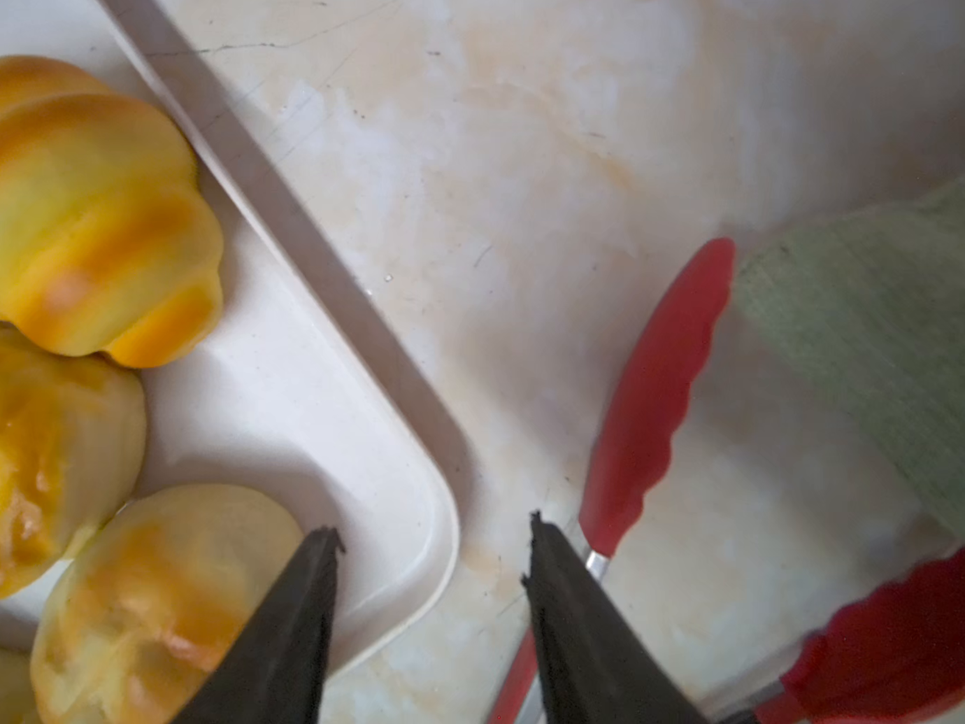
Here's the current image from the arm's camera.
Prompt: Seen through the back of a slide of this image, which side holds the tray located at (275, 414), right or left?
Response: Right

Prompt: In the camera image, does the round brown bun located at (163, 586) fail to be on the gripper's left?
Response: No

